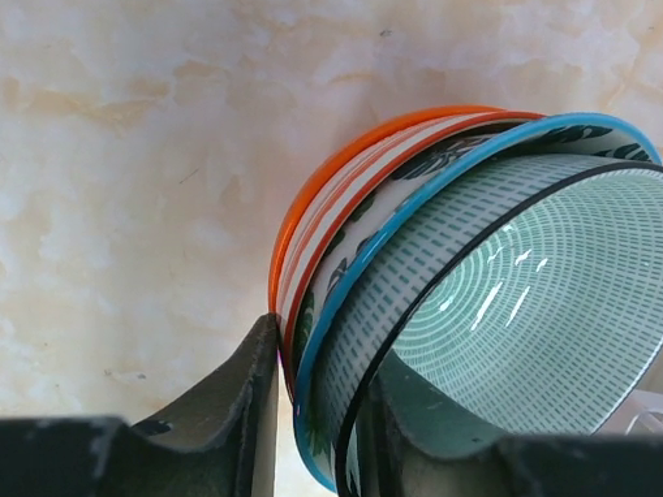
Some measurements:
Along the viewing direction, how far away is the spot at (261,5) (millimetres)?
181 mm

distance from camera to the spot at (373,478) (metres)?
0.097 m

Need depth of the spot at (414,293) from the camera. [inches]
3.9 in

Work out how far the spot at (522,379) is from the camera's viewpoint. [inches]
6.8 in

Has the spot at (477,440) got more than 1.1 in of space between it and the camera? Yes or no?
Yes

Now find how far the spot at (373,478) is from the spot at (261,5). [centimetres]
15.9 cm

